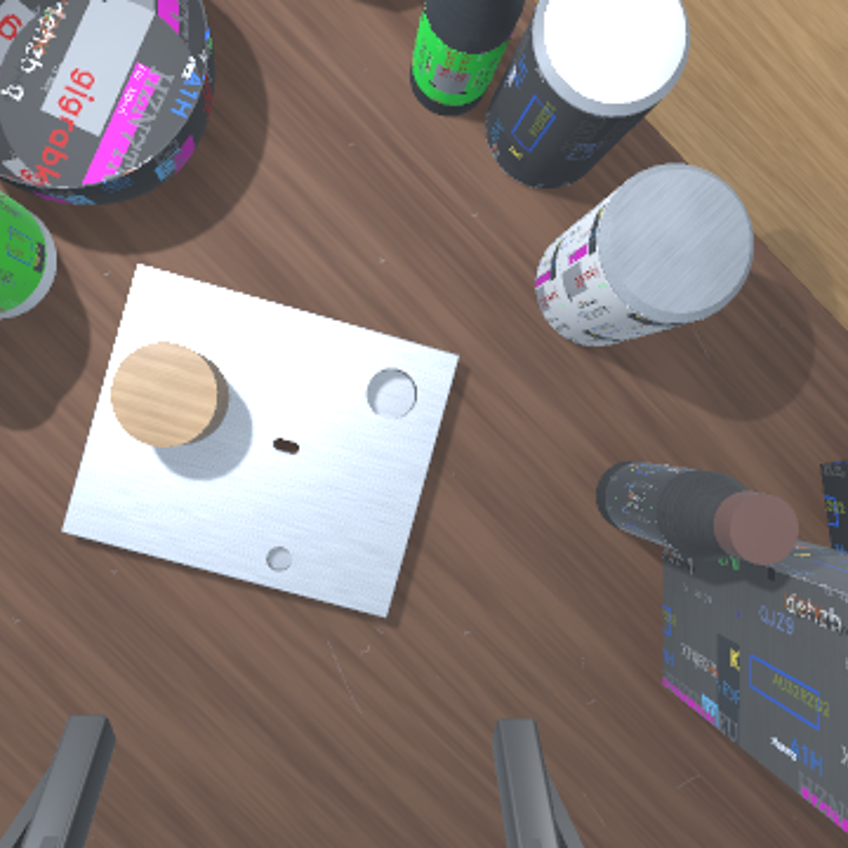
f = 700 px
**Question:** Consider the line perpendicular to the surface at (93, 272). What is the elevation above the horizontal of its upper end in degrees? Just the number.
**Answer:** 90

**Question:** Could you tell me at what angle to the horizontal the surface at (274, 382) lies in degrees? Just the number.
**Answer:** 0

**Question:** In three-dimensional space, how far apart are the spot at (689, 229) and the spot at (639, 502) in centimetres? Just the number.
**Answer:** 13.9

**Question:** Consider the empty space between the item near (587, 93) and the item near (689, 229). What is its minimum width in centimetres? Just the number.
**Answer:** 2.6

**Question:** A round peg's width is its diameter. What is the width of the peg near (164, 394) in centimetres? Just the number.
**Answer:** 5.4

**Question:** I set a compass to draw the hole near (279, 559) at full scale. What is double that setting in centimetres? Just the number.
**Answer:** 1.4

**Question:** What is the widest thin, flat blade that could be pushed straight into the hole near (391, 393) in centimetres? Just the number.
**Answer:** 3.0

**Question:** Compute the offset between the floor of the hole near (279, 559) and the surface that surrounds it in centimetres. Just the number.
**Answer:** 0.7

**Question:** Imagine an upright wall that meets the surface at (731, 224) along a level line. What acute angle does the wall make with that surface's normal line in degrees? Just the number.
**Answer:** 1

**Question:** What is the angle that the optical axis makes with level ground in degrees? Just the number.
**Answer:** 83

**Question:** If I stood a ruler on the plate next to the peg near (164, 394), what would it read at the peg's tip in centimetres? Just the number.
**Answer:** 4.1

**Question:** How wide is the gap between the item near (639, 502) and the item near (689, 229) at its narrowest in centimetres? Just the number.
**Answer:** 7.2

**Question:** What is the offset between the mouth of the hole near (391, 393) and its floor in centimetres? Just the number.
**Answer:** 1.3

